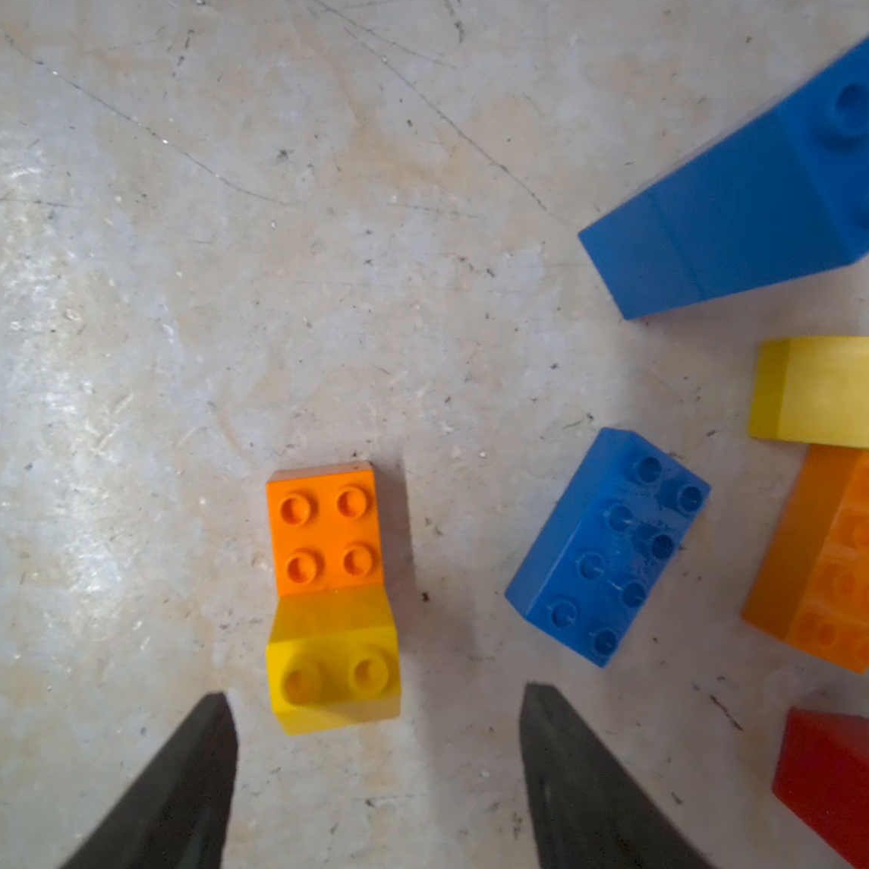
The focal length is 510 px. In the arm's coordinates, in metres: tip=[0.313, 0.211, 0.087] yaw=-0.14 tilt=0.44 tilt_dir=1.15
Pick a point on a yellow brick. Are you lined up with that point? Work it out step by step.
Yellow brick: pixel (335, 641)
Going straight down, the gripper lands at: (358, 653)
Error right in the picture: about -0.006 m
Error up in the picture: about 0.003 m
Picture right, in the arm's axes = (cos(yaw), sin(yaw)) = (cos(-0.14), sin(-0.14)) = (0.990, -0.140)
Picture up, in the arm's axes = (-sin(yaw), cos(yaw)) = (0.140, 0.990)
Move = error right * picture right + error up * picture up = -0.006 * (0.990, -0.140) + 0.003 * (0.140, 0.990) = (-0.006, 0.004) m
New position = tip + move = (0.313, 0.211) + (-0.006, 0.004) = (0.307, 0.215) m
Length of the move = sqrt((-0.006)^2 + 0.004^2) = 0.007 m
Lined up (within 0.02 m)? 0.007 < 0.02, so yes
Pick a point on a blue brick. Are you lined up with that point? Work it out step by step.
Blue brick: pixel (629, 505)
Going straight down, the gripper lands at: (358, 653)
Error right in the picture: about 0.088 m
Error up in the picture: about 0.031 m
Picture right, in the arm's axes = (cos(yaw), sin(yaw)) = (cos(-0.14), sin(-0.14)) = (0.990, -0.140)
Picture up, in the arm's axes = (-sin(yaw), cos(yaw)) = (0.140, 0.990)
Move = error right * picture right + error up * picture up = 0.088 * (0.990, -0.140) + 0.031 * (0.140, 0.990) = (0.091, 0.018) m
New position = tip + move = (0.313, 0.211) + (0.091, 0.018) = (0.404, 0.229) m
Length of the move = sqrt(0.091^2 + 0.018^2) = 0.093 m
Lined up (within 0.02 m)? 0.093 >= 0.02, so no
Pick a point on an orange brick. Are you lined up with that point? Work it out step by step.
Orange brick: pixel (862, 508)
Going straight down, the gripper lands at: (358, 653)
Error right in the picture: about 0.168 m
Error up in the picture: about 0.029 m
Picture right, in the arm's axes = (cos(yaw), sin(yaw)) = (cos(-0.14), sin(-0.14)) = (0.990, -0.140)
Picture up, in the arm's axes = (-sin(yaw), cos(yaw)) = (0.140, 0.990)
Move = error right * picture right + error up * picture up = 0.168 * (0.990, -0.140) + 0.029 * (0.140, 0.990) = (0.170, 0.005) m
New position = tip + move = (0.313, 0.211) + (0.170, 0.005) = (0.483, 0.216) m
Length of the move = sqrt(0.170^2 + 0.005^2) = 0.170 m
Lined up (within 0.02 m)? 0.170 >= 0.02, so no
